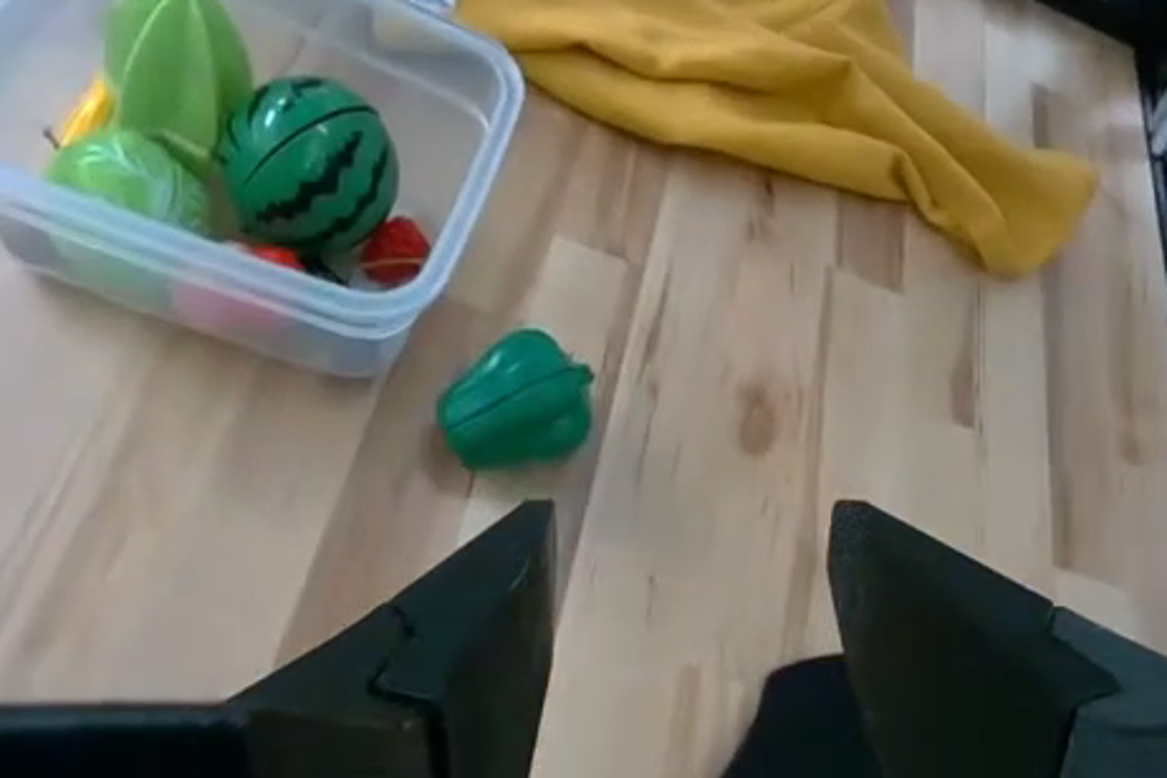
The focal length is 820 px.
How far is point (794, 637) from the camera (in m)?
0.322
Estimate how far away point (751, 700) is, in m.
0.304
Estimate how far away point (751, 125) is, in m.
0.399
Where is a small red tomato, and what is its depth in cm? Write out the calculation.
Pixel: (395, 251)
Edge pixels: (370, 279), (418, 231)
Size in the image = sqrt((418 - 370)^2 + (279 - 231)^2) = 68 px
Real size ≈ 2.7 cm
Depth = focal length * real size / size in the image = 820 * 2.7 / 68 = 32.6 cm
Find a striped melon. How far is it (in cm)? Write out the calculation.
Pixel: (306, 155)
Edge pixels: (266, 84), (350, 251)
Size in the image = sqrt((350 - 266)^2 + (251 - 84)^2) = 187 px
Real size ≈ 6.2 cm
Depth = focal length * real size / size in the image = 820 * 6.2 / 187 = 27.2 cm
